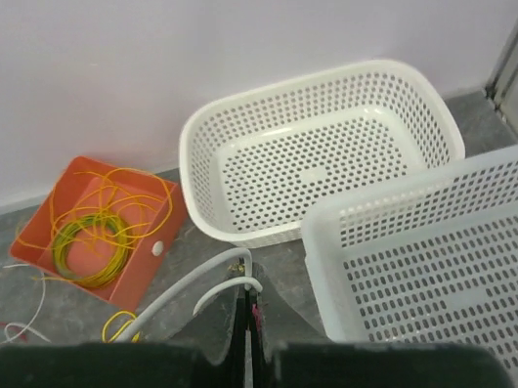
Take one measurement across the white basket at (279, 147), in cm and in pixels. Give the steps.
True size ≈ 37.1 cm
Edge pixels: (184, 189), (450, 115)
Size in pixels = √((450 - 184)² + (189 - 115)²) = 276 px
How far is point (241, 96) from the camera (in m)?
0.573
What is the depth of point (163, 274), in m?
0.556
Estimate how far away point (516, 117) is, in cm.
61.7
